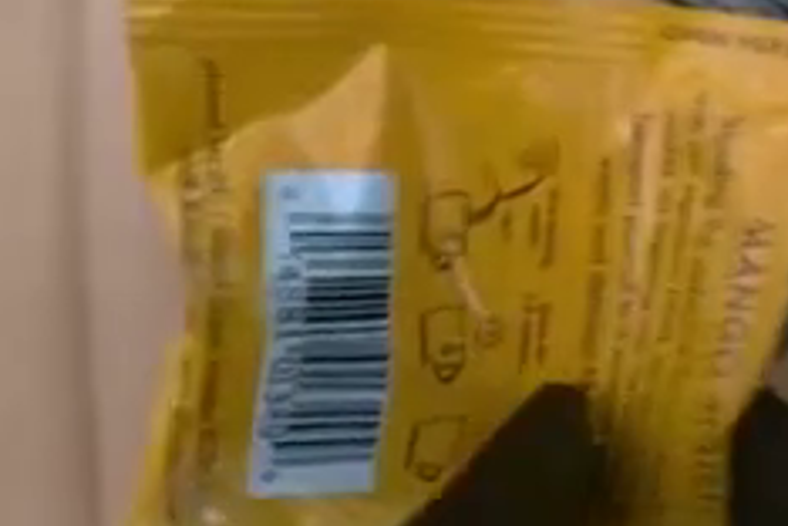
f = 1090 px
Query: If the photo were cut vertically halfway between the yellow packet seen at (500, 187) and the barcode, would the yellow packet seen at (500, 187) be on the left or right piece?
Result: right
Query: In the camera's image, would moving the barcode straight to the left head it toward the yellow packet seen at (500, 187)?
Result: no
